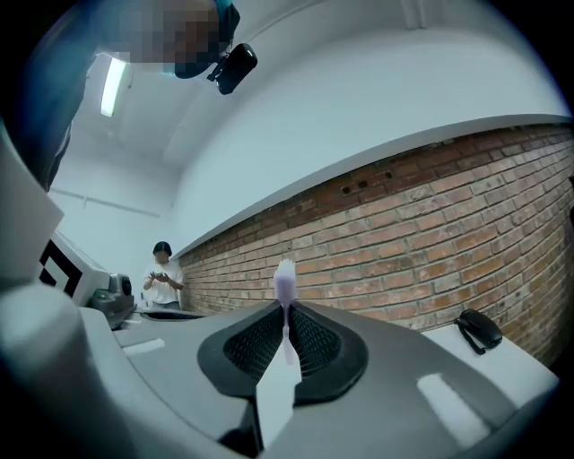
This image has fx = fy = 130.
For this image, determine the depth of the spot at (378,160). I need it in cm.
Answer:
47.4 centimetres
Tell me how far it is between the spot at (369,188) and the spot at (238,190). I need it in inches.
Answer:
26.5 inches
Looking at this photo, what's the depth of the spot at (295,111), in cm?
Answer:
60.2 centimetres
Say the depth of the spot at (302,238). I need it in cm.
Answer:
62.3 centimetres
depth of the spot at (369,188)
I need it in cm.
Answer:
48.9 centimetres
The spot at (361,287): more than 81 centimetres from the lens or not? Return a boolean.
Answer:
False
